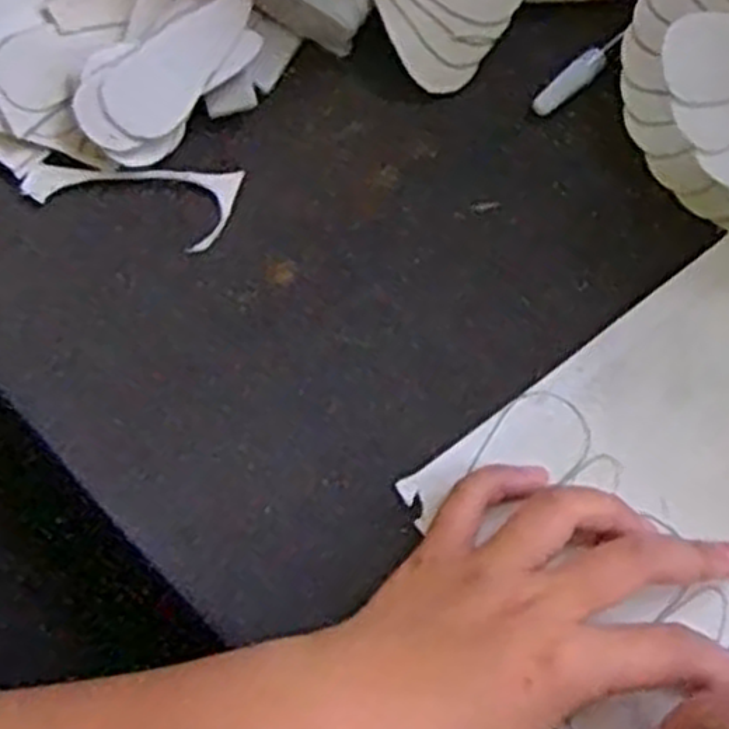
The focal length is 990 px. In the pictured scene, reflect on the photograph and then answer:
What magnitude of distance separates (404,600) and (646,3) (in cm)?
23.8

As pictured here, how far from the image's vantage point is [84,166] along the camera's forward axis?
402 millimetres

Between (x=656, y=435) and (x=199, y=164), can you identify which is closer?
(x=656, y=435)

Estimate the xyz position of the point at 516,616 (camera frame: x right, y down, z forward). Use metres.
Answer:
(0.048, 0.078, 0.313)

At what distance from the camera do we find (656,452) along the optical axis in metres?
0.358

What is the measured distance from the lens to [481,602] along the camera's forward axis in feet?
1.049

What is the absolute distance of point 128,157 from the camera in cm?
39.0

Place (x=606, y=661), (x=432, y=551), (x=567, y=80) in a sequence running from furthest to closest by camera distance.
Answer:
1. (x=567, y=80)
2. (x=432, y=551)
3. (x=606, y=661)

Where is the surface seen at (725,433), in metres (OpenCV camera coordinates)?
(0.131, 0.025, 0.355)

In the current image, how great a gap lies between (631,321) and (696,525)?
0.077m

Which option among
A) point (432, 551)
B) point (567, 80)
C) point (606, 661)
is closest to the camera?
point (606, 661)

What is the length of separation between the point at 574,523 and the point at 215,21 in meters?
0.231

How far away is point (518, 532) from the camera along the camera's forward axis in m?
0.333

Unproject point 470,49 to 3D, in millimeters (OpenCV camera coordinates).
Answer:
(44, -132, 403)

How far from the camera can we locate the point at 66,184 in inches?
15.79

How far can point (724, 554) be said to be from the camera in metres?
0.340

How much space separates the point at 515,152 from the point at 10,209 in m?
0.204

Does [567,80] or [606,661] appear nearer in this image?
[606,661]

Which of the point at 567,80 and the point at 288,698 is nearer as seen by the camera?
the point at 288,698

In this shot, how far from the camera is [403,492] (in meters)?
0.363

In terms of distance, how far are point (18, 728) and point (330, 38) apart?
10.77 inches

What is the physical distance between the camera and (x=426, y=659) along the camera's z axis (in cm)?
31.0

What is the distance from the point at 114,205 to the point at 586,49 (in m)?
0.203
